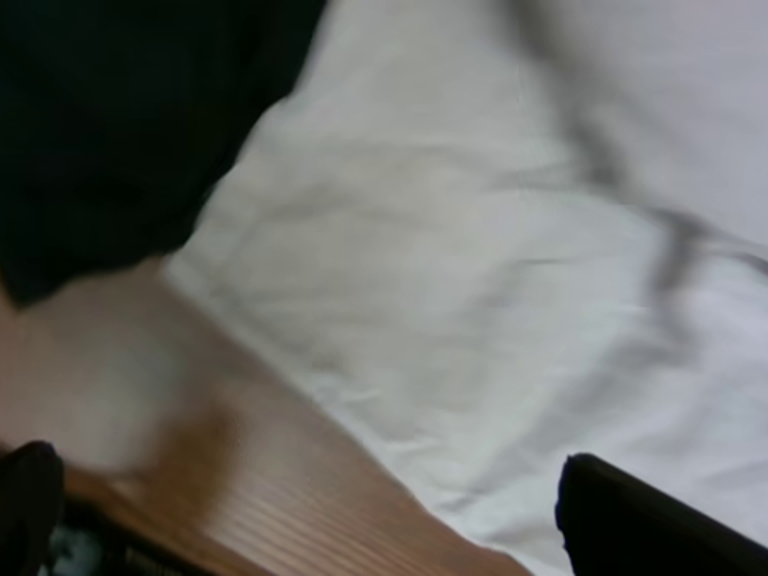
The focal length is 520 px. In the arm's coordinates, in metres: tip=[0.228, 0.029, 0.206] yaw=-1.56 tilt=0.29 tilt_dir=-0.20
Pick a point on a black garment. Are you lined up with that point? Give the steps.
Black garment: pixel (50, 117)
Spot straight below the gripper: (290, 284)
Gap right in the picture: about -0.120 m
Gap up in the picture: about 0.089 m
Picture right, in the arm's axes = (cos(yaw), sin(yaw)) = (cos(-1.56), sin(-1.56)) = (0.011, -1.000)
Picture up, in the arm's axes = (-sin(yaw), cos(yaw)) = (1.000, 0.011)
Move = gap right * picture right + gap up * picture up = -0.120 * (0.011, -1.000) + 0.089 * (1.000, 0.011) = (0.088, 0.121) m
Goal = tip + move = (0.228, 0.029) + (0.088, 0.121) = (0.316, 0.150) m
Length of the move = sqrt(0.088^2 + 0.121^2) = 0.150 m
Lined up (within 0.02 m)? 0.150 >= 0.02, so no
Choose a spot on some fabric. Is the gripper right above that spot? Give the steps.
Fabric: pixel (516, 327)
Spot straight below the gripper: (290, 284)
Gap right in the picture: about 0.139 m
Gap up in the picture: about -0.026 m
Picture right, in the arm's axes = (cos(yaw), sin(yaw)) = (cos(-1.56), sin(-1.56)) = (0.011, -1.000)
Picture up, in the arm's axes = (-sin(yaw), cos(yaw)) = (1.000, 0.011)
Move = gap right * picture right + gap up * picture up = 0.139 * (0.011, -1.000) + (-0.026) * (1.000, 0.011) = (-0.024, -0.139) m
Goal = tip + move = (0.228, 0.029) + (-0.024, -0.139) = (0.204, -0.110) m
Length of the move = sqrt((-0.024)^2 + (-0.139)^2) = 0.141 m
Lined up (within 0.02 m)? 0.141 >= 0.02, so no
